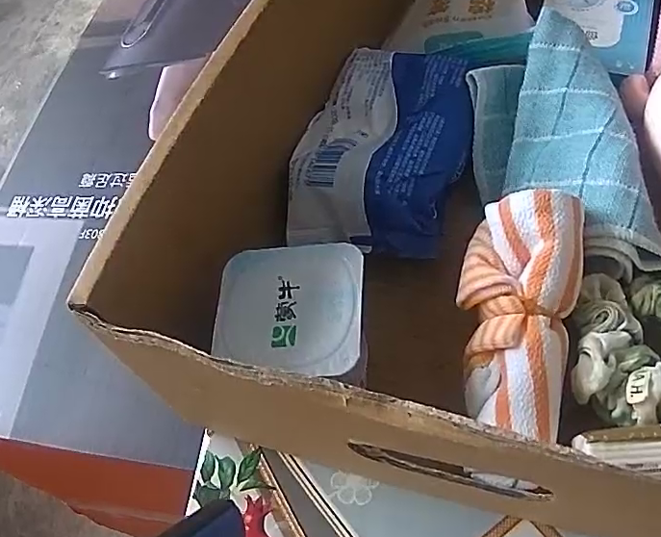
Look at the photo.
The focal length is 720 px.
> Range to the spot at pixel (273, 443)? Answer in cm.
About 31.4 cm from the camera.
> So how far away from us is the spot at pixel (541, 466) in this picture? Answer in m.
0.208 m or so.
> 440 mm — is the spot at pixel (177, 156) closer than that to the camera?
Yes
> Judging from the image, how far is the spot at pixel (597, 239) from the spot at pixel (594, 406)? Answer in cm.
Approximately 7.6 cm.
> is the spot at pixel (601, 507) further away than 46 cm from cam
No
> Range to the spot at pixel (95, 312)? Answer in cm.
26.0 cm or so.
